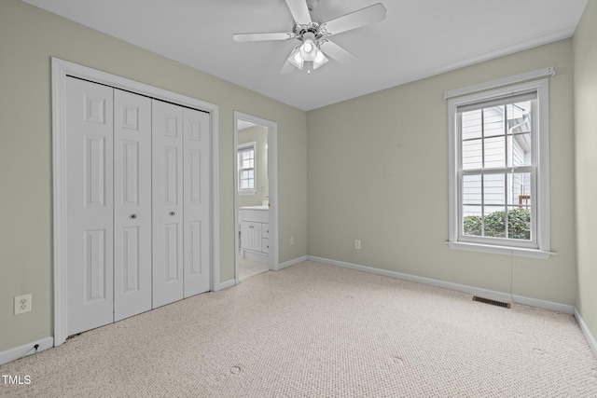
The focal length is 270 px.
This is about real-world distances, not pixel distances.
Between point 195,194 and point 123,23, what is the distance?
1598 millimetres

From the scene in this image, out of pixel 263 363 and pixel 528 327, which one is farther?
pixel 528 327

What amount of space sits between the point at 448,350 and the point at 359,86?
118 inches

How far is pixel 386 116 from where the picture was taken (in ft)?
11.6

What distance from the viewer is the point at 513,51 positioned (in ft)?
8.57

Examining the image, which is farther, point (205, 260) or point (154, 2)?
point (205, 260)

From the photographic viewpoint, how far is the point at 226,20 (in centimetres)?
212

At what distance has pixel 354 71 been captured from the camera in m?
3.03

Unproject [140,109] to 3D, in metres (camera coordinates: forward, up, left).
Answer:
(2.51, 0.84, 1.48)

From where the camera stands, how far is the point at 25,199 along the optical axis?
1882 mm

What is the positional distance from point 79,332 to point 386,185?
11.5ft

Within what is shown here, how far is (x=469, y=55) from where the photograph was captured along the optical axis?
106 inches

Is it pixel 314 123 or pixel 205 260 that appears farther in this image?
pixel 314 123

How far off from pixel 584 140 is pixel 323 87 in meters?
2.55

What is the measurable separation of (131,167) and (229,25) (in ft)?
4.95

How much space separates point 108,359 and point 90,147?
1.62m

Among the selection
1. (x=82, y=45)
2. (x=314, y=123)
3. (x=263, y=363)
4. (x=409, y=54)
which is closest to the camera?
(x=263, y=363)

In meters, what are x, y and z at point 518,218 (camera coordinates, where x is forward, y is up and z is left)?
(2.74, -0.20, -2.25)

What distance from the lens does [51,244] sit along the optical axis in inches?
78.2

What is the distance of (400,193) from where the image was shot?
3.44 meters

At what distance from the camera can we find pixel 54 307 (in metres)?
2.00

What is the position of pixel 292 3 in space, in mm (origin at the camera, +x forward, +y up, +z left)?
(1669, 1223, 38)

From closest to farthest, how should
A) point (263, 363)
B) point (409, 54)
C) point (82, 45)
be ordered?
1. point (263, 363)
2. point (82, 45)
3. point (409, 54)
